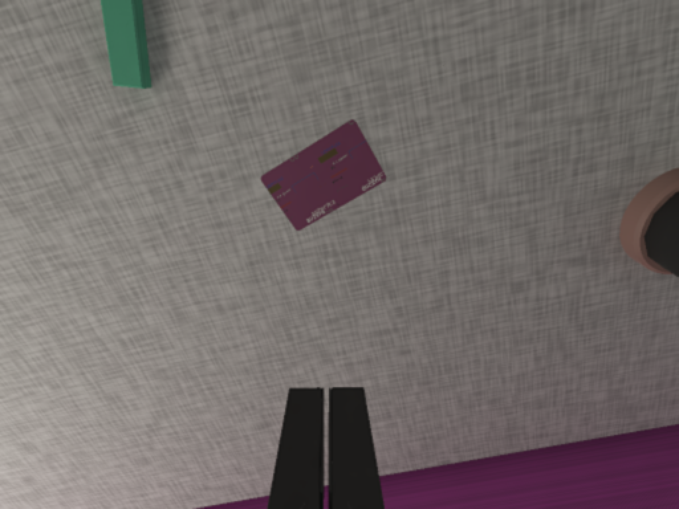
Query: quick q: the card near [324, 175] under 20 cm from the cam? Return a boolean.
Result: false
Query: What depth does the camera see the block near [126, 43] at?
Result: Looks like 24.9 cm.
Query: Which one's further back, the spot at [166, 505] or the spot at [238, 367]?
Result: the spot at [166, 505]
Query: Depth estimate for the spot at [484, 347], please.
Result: Around 38.4 cm.
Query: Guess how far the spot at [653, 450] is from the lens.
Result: About 43.7 cm.
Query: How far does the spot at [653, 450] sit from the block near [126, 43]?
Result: My estimate is 63.3 cm.
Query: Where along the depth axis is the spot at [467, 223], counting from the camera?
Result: That's 32.5 cm.
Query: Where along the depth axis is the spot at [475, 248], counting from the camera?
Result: It's 33.6 cm away.
